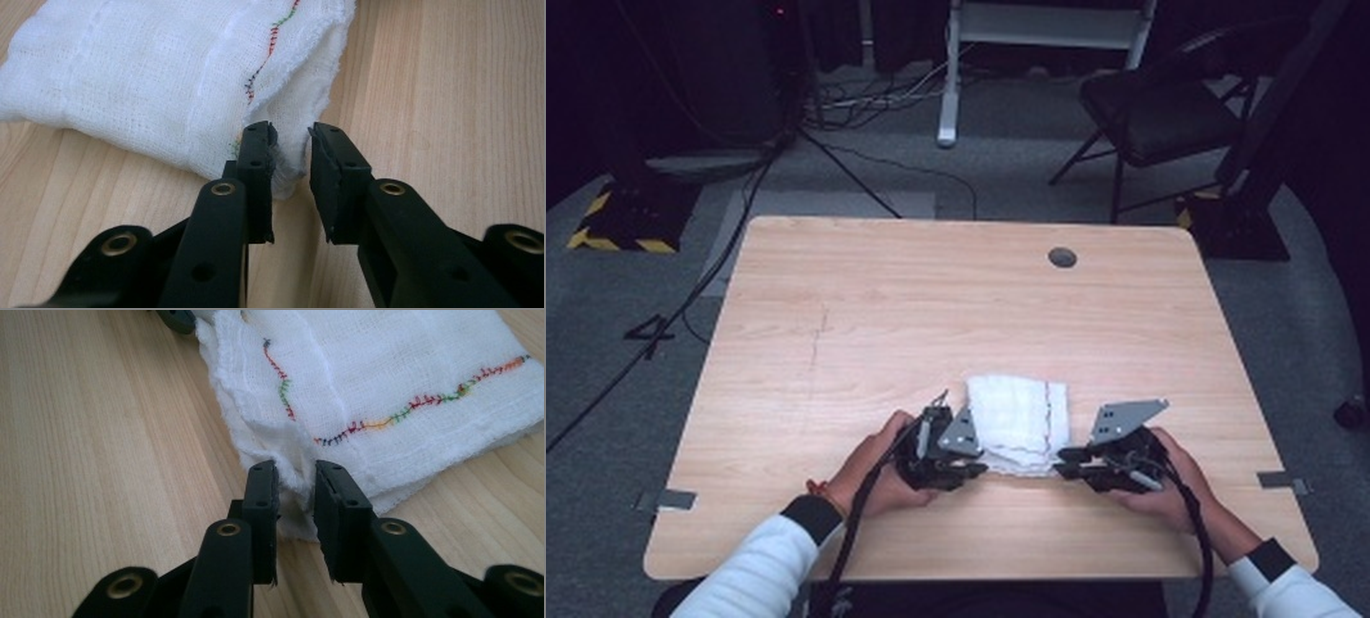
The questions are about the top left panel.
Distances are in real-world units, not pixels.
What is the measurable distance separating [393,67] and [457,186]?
0.209 ft

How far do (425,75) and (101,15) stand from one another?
0.159 meters

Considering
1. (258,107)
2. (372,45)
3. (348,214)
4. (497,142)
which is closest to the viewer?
(348,214)

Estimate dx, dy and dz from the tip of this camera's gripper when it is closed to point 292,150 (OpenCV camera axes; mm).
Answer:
(3, 3, -9)

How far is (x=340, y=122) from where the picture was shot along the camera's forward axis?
0.425 feet

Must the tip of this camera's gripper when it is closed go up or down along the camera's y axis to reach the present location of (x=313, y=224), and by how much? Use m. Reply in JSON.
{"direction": "down", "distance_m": 0.033}

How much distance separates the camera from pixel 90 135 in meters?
0.126

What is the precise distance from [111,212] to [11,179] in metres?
0.054

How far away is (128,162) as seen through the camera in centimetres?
12.9

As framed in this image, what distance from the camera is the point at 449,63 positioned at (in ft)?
0.451

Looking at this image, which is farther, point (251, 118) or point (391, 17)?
point (391, 17)

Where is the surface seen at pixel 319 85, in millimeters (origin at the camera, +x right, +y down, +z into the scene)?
(18, -27, 108)

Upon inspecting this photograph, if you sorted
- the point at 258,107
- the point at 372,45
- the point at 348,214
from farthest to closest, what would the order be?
1. the point at 372,45
2. the point at 258,107
3. the point at 348,214

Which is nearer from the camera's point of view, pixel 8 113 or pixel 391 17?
pixel 8 113

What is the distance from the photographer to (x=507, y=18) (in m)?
0.145

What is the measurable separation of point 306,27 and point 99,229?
0.118 m

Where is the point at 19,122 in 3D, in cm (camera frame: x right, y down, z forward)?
(-12.9, -1.6, 14.1)

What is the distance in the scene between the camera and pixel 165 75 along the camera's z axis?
4.87 inches

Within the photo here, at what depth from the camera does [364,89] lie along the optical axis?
13.5 cm

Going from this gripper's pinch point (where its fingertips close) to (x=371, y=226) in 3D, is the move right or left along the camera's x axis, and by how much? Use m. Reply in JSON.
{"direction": "right", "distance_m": 0.022}

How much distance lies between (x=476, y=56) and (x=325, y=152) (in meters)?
0.111

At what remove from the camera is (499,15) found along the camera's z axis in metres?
0.146

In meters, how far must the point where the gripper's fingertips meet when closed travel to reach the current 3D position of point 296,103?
0.015

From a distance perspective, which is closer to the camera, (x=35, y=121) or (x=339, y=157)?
(x=339, y=157)

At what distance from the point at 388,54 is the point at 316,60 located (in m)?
0.057

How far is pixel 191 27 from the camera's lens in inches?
5.13

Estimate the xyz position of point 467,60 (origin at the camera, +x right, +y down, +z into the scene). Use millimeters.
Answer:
(97, -46, 137)
